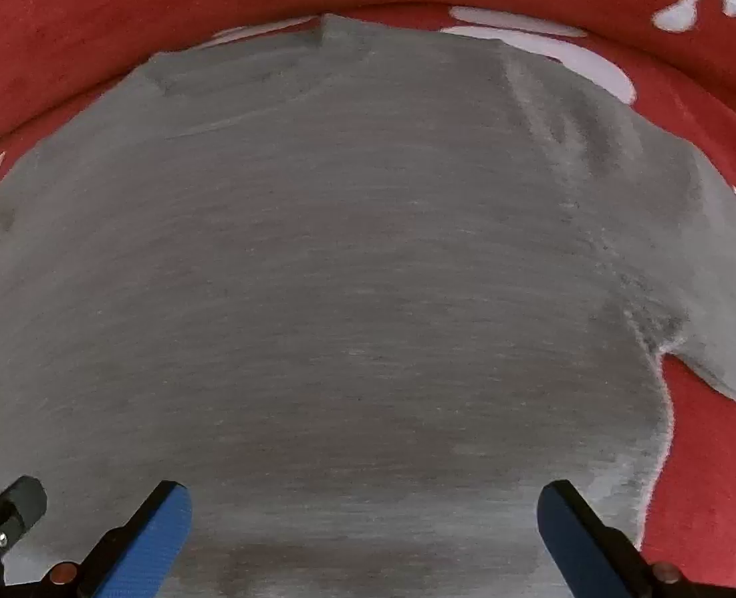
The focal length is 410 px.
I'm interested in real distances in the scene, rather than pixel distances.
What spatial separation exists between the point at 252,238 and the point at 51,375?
14.7 cm

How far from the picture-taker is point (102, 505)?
0.166m

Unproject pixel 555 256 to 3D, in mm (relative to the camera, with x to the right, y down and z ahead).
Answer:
(94, -24, 193)

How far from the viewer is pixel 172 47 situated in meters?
0.242

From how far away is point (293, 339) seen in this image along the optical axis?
7.31 inches

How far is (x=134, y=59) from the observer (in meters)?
0.236

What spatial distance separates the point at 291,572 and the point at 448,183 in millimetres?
206

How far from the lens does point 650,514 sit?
16.3 cm

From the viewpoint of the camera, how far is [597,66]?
0.253 m

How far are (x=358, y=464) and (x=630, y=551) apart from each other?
12.5 cm

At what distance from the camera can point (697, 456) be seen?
171 millimetres

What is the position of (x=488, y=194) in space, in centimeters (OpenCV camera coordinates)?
(6.1, -5.6, 20.3)

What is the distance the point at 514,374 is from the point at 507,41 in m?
0.245

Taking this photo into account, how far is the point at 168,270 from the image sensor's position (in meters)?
0.197

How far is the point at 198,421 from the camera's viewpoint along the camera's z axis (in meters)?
0.177

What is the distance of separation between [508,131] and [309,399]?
0.180m

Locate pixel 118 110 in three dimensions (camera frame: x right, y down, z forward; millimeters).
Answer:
(-165, -135, 221)

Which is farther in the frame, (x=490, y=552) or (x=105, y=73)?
(x=105, y=73)

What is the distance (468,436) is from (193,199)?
184mm
